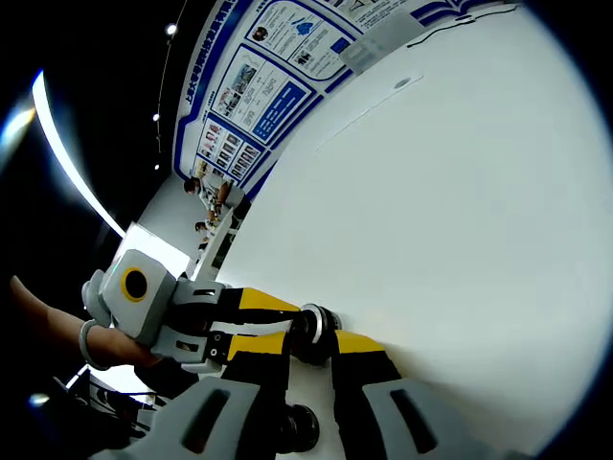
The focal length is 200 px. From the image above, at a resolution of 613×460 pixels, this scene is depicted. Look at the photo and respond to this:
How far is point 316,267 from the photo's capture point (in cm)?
19.9

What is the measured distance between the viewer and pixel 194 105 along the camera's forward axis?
2200mm

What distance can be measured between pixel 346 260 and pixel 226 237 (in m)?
2.136

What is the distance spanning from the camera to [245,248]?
0.489 meters

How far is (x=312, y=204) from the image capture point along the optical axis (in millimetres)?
292

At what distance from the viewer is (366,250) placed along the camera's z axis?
0.156 metres

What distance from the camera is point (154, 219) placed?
3605 millimetres

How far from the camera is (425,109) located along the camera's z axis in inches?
7.09

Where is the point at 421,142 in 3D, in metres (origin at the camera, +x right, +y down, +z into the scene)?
(0.109, -0.093, 0.162)

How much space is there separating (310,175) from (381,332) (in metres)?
0.323

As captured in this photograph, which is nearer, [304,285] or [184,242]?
[304,285]

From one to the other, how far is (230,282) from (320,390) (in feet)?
1.278

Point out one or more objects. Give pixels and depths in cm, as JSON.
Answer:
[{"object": "wheel", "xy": [315, 332], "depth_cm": 12.4}]

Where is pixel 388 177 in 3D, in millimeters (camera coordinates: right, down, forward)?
(75, -57, 180)

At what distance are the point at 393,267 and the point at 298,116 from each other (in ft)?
8.202

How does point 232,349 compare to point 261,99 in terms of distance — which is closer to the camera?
point 232,349

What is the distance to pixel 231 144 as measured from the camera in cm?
278.1

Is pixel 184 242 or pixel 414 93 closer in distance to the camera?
pixel 414 93
